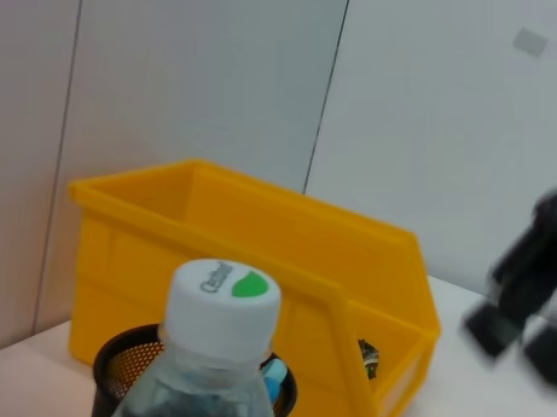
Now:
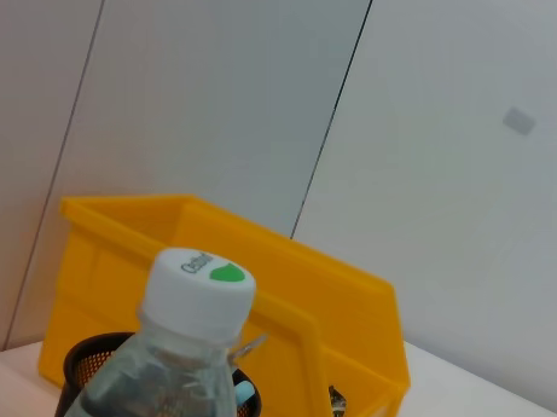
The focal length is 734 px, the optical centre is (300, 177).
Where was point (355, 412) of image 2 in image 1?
[389, 368]
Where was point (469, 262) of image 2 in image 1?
[488, 192]
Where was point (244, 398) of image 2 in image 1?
[278, 381]
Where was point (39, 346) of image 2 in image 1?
[67, 326]
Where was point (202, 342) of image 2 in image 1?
[231, 361]
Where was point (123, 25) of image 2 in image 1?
out of view
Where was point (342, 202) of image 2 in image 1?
[354, 142]
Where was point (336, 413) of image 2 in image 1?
[370, 366]
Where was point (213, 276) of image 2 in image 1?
[235, 292]
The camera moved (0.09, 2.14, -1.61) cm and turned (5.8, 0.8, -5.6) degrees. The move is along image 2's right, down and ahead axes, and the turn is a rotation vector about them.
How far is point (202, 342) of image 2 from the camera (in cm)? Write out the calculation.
In image 1: (231, 361)
Lens distortion: small
Without the rotation = (231, 361) rotated by (-5.8, -0.8, 5.6) degrees = (196, 434)
Parallax in y = 434 - 342 = 92 px
Pixels from centre = 434 - 177 = 257 px
Depth = (focal length * move down - pixels from centre * move ahead) / parallax = (734 * 2.14 - 257 * (-1.61)) / 92 = (1570.76 - (-413.77)) / 92 = 1984.53 / 92 = 21.6 cm
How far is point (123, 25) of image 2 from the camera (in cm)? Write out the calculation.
In image 1: out of view, so can't triangulate
Depth by eye ~ 49.8 cm
